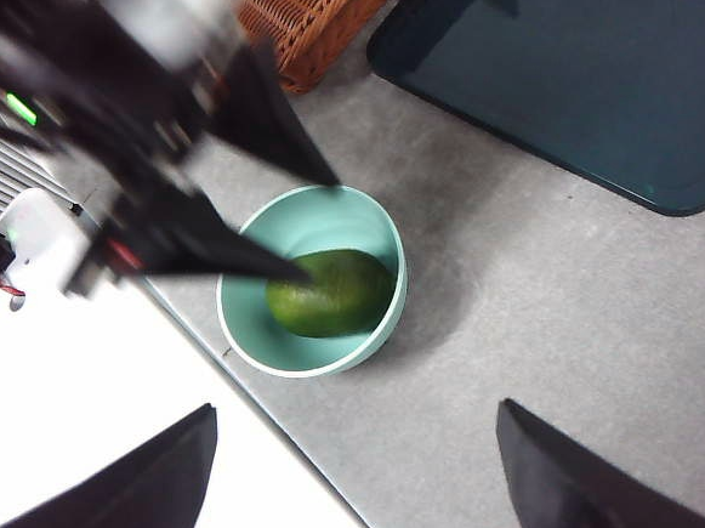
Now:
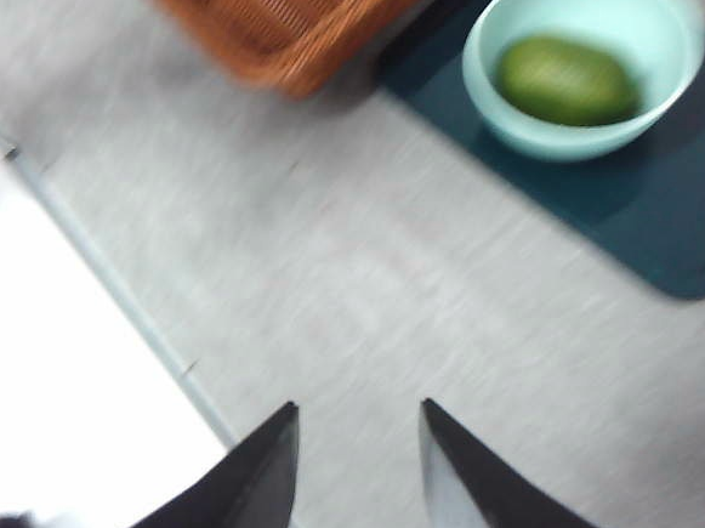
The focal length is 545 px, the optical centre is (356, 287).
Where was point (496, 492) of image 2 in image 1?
on the gripper
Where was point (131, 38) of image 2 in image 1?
hidden
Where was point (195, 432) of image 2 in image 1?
[235, 407]
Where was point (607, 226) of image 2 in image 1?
[597, 160]
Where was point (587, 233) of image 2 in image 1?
[579, 170]
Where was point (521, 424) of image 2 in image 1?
[534, 357]
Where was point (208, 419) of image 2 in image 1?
[245, 394]
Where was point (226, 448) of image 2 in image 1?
[264, 418]
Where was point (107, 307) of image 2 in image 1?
[149, 309]
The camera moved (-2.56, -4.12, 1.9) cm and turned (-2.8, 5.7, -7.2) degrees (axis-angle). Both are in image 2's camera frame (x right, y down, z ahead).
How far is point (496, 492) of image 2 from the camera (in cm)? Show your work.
In image 1: it moves with the camera, so can't triangulate
Depth by eye ≈ 8.2 cm
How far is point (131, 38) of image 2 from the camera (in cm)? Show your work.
In image 1: hidden, so can't triangulate
Depth by eye ≈ 47.2 cm
